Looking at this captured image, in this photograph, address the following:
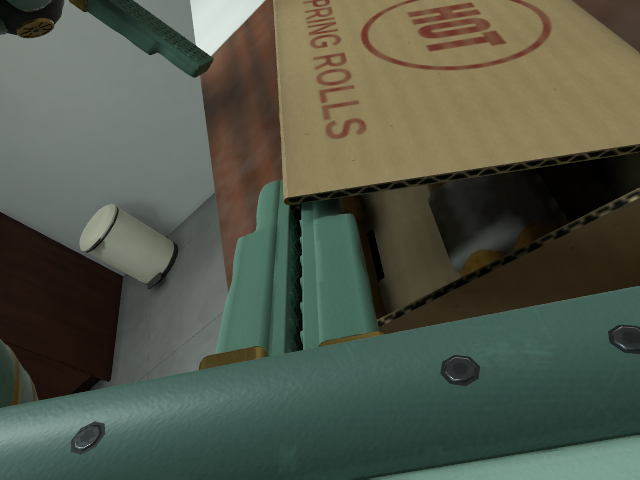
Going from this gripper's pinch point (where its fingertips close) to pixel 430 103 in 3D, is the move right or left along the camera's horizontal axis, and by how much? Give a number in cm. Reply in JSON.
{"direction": "right", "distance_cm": 3.9}

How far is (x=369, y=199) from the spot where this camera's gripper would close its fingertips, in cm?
14.2

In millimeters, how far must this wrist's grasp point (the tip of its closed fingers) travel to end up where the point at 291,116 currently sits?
27

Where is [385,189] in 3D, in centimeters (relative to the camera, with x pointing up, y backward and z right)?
(1.3, -11.9, 1.7)

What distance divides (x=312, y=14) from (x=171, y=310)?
1985mm

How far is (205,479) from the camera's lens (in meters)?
0.054

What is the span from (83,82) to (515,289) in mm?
2154

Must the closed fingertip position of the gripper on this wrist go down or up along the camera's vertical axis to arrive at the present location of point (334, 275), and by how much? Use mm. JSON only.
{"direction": "down", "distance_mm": 20}

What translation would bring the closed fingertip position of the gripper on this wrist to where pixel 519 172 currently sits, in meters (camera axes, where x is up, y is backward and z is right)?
(0.016, -0.043, 0.089)

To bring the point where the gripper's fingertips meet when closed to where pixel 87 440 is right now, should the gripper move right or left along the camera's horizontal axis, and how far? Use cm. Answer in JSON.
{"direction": "left", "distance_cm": 2.6}

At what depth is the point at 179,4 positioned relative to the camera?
5.988 feet

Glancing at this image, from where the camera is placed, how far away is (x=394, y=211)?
0.269m

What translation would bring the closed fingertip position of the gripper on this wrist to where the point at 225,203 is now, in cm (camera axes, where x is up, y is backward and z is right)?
(2.1, -26.6, -8.0)

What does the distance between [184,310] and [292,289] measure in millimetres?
1960

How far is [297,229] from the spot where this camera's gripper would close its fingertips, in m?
0.022

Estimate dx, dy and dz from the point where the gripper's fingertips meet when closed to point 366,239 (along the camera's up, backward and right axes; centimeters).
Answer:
(-1.2, -11.5, 3.2)

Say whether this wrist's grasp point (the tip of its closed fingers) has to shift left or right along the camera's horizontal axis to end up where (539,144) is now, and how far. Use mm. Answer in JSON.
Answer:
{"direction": "right", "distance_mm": 62}

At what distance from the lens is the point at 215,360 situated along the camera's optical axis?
8.3cm

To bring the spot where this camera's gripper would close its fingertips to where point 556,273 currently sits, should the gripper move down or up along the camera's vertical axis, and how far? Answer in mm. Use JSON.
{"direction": "down", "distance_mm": 22}

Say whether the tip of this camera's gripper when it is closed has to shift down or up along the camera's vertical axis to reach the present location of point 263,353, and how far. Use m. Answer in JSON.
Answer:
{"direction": "down", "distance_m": 0.032}
